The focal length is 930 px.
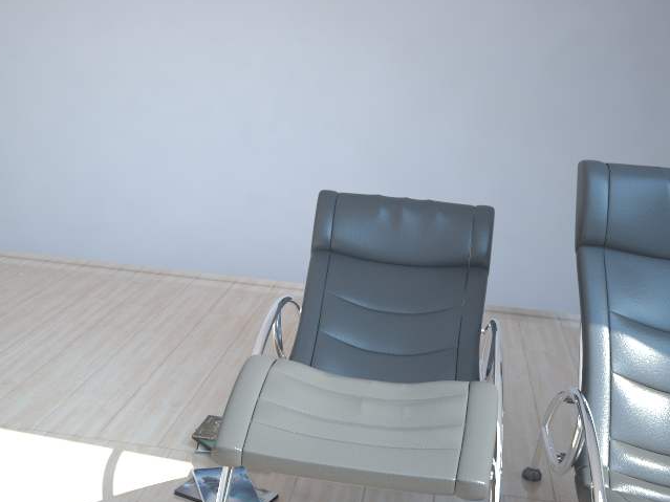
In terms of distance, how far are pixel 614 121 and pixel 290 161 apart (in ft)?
6.27

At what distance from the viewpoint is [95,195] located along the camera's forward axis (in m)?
5.85

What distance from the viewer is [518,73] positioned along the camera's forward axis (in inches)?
210

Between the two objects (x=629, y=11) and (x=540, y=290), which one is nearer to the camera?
(x=629, y=11)

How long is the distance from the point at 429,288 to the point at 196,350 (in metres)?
1.48

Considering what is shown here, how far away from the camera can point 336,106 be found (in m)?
5.52

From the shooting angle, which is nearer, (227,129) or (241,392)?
(241,392)

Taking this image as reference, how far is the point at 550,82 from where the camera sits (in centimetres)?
533

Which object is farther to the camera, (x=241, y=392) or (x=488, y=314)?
(x=488, y=314)

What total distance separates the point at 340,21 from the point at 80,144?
1808 mm

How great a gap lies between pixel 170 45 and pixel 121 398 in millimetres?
2438

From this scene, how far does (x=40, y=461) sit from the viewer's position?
11.2 ft

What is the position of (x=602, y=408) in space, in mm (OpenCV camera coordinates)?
(808, 474, 2859)

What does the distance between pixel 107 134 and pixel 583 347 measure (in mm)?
3694

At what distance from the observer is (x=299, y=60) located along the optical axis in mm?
5484

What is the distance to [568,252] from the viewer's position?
5.54 metres

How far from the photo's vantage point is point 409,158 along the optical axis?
5.54 metres

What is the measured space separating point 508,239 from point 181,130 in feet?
6.85

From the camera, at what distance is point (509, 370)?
4.72 m

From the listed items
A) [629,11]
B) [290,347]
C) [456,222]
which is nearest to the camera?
[456,222]

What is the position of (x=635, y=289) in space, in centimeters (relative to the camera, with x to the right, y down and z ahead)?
(97, 12, 303)

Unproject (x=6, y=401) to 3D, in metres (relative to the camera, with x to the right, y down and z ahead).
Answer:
(-1.37, 0.63, 3.89)

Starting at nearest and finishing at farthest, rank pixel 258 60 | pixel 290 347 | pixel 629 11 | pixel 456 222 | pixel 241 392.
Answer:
pixel 241 392
pixel 456 222
pixel 290 347
pixel 629 11
pixel 258 60
